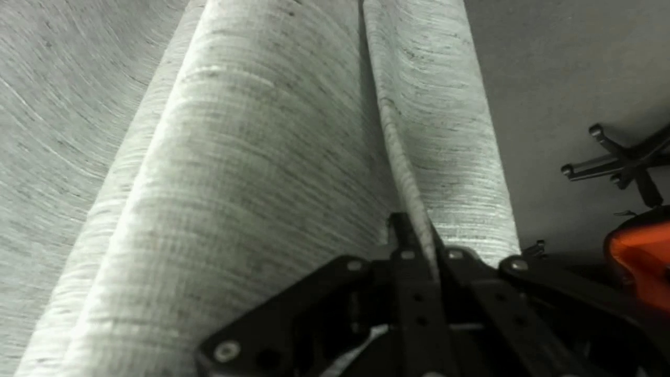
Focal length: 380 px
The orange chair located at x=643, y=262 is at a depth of 1.97 m.
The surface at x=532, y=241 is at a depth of 3.37 m.
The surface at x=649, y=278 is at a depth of 1.91 m.
